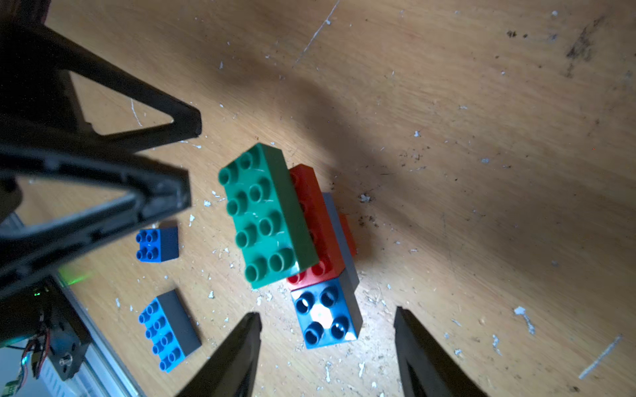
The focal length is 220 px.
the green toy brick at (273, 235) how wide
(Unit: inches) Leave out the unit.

1.4

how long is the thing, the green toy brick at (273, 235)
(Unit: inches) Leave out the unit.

2.4

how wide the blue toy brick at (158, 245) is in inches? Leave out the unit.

1.5

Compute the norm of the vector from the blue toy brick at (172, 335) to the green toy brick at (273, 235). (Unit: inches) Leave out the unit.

7.9

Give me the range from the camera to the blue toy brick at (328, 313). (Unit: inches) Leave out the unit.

4.6

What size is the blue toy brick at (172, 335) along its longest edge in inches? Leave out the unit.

2.5

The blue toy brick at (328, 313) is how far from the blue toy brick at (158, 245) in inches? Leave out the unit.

7.9

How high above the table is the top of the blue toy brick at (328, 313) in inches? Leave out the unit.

2.5

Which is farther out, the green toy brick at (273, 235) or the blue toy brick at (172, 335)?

blue toy brick

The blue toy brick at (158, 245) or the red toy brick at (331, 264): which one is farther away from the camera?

blue toy brick

